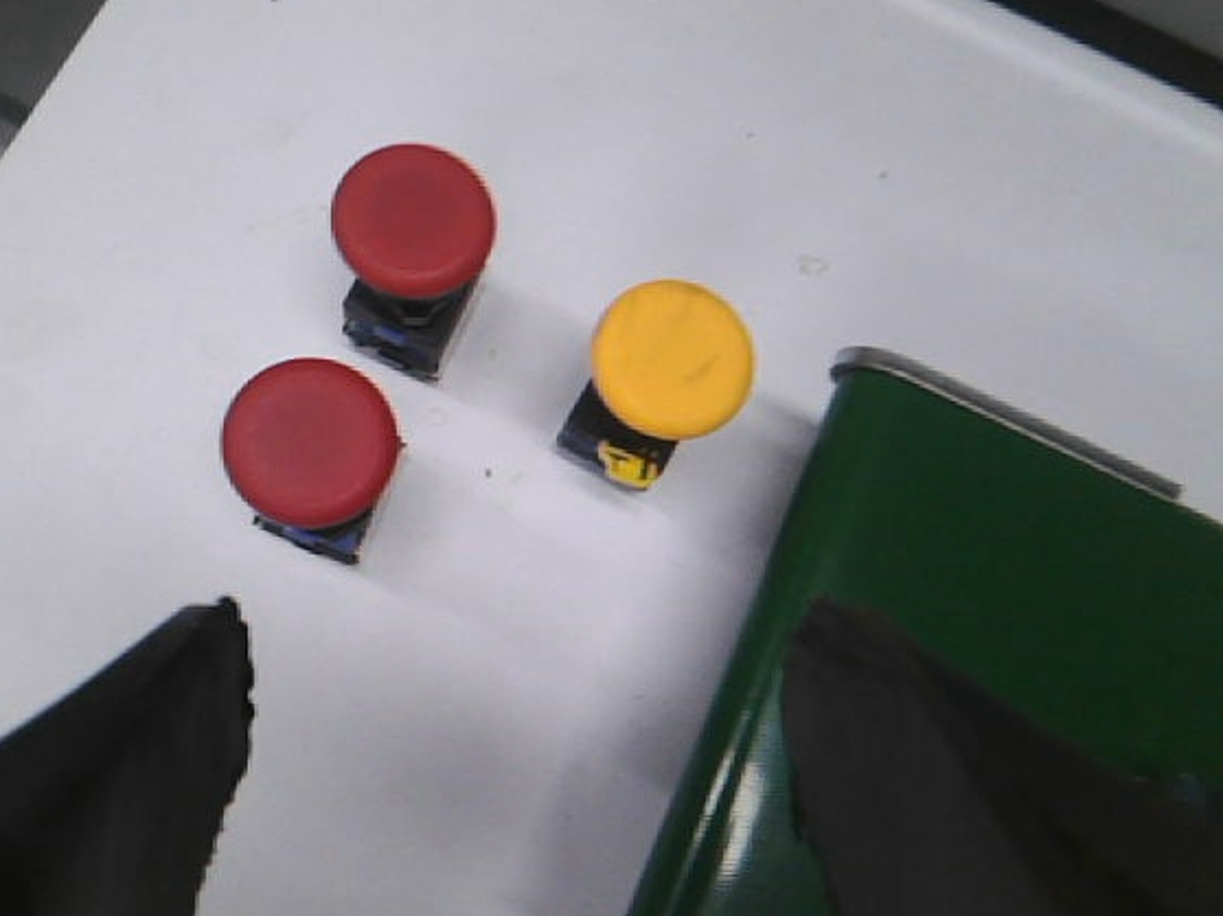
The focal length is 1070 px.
Prompt: Scanning the image column by column from left to right, which do you reach first, the red button at (413, 211) or the yellow button at (669, 353)? Answer in JSON.
Response: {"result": "the red button"}

Prompt: If this shot were displayed unmirrored, unlike a selfie preview, is the red button at (413, 211) on the right or left of the yellow button at (669, 353)? Answer in JSON.
Response: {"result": "left"}

